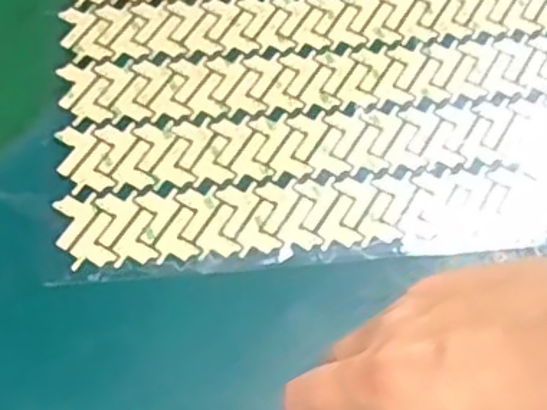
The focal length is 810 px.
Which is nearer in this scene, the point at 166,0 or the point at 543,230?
the point at 543,230

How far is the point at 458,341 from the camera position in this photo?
227mm

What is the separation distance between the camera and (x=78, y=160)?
0.345 m

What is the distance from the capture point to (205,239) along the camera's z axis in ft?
1.089

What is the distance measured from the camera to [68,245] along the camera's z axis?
0.328 meters

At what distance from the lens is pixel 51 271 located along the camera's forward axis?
323 mm

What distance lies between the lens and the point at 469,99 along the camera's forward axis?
0.367 m

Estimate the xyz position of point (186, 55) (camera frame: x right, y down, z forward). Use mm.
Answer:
(-40, -68, 373)

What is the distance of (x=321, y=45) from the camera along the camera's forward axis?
1.243ft

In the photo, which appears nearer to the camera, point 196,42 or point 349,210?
point 349,210

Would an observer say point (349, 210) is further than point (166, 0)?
No

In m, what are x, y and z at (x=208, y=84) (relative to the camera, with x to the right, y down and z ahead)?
(-0.029, -0.054, 0.366)

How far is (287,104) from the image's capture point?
36.3cm

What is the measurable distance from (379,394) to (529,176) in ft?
0.516

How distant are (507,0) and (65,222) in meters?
0.233

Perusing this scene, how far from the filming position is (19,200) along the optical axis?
1.100 ft

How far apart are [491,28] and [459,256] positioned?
0.122 metres

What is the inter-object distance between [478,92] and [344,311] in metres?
0.126

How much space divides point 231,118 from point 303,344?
0.356 ft

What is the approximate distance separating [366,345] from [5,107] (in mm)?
205

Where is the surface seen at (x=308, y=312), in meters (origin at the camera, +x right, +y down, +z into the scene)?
(0.014, 0.042, 0.313)
